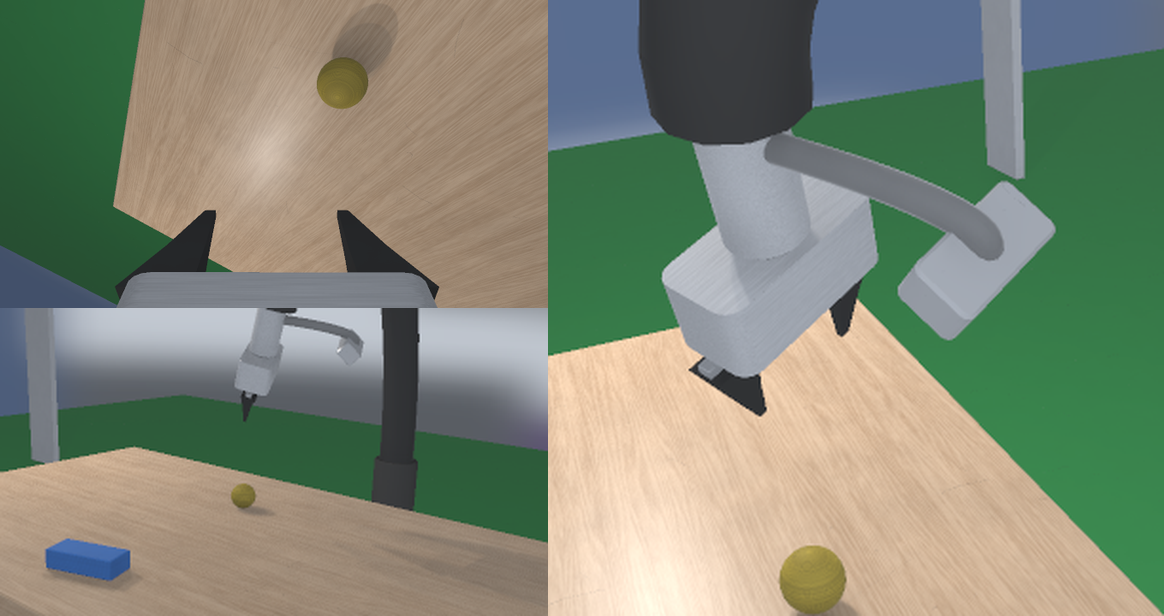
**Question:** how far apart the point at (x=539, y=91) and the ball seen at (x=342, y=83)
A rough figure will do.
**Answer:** 0.14 m

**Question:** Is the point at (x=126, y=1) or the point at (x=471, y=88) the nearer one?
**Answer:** the point at (x=471, y=88)

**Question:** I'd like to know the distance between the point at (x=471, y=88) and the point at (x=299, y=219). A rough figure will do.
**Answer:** 0.26 m

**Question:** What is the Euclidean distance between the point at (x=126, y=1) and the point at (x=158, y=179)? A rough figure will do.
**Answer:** 0.90 m

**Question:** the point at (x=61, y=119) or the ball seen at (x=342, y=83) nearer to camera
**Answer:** the ball seen at (x=342, y=83)

